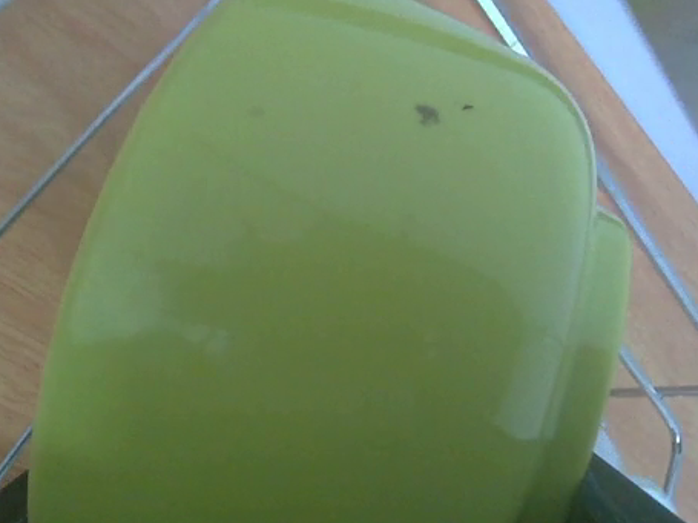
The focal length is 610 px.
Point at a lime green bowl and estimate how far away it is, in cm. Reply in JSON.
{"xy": [330, 368], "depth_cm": 5.9}
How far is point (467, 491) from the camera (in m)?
0.064
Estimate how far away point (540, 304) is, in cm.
6.4
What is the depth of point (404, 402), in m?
0.061
